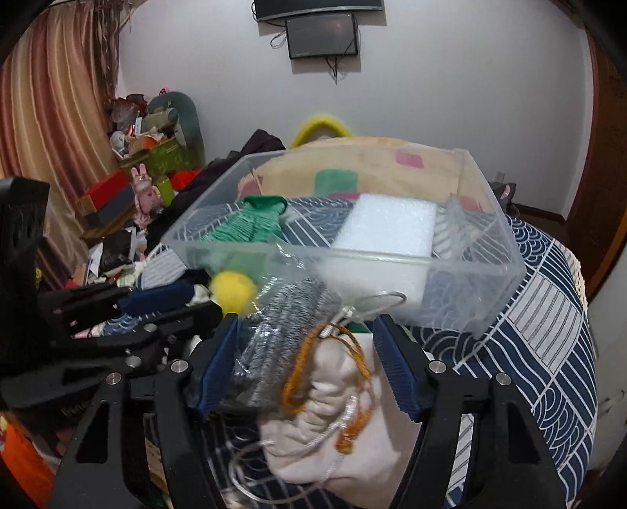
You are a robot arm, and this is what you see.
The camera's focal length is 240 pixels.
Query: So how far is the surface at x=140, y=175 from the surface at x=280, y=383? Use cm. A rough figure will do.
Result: Roughly 114 centimetres.
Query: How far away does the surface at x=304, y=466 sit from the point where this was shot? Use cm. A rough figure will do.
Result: Roughly 9 centimetres.
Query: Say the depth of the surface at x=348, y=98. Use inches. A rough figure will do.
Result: Roughly 48 inches.
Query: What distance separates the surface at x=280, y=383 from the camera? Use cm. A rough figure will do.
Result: Roughly 10 centimetres.
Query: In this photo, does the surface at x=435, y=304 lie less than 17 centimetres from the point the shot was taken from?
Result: Yes.
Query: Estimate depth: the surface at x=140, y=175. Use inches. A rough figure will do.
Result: Roughly 34 inches.
